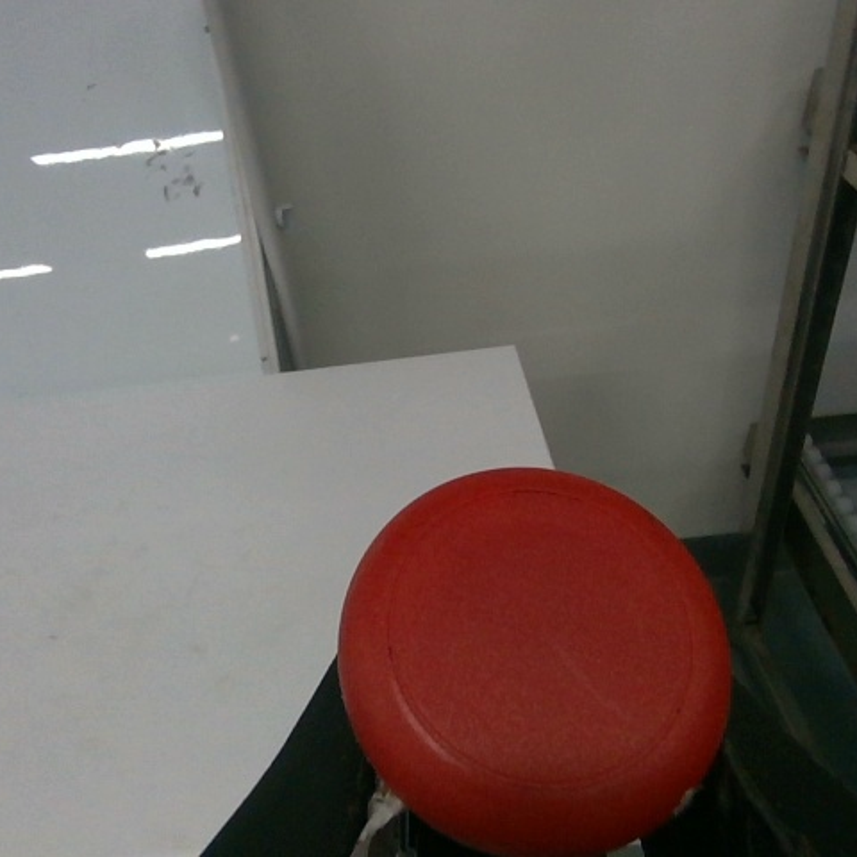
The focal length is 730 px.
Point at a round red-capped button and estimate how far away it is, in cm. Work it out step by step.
Location: (536, 659)
Endpoints: (336, 662), (731, 662)
Span in the image = 731 - 336 = 395 px
True span ~ 3.6 cm
Distance = focal length * true span / span in the image = 730 * 3.6 / 395 = 6.7 cm
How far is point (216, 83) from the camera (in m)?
0.667
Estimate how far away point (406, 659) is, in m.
0.063
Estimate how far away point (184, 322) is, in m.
0.724
